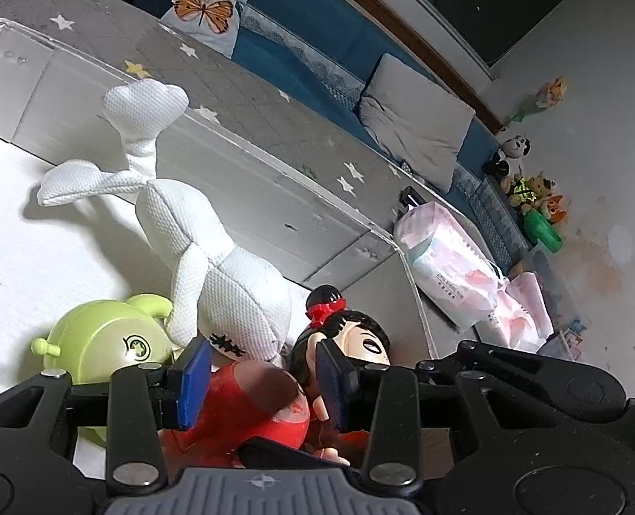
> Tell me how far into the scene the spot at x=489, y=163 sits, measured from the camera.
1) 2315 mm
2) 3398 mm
1
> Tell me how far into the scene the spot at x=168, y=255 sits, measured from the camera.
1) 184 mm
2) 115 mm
1
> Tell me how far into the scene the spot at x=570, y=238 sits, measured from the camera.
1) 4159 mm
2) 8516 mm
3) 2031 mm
3
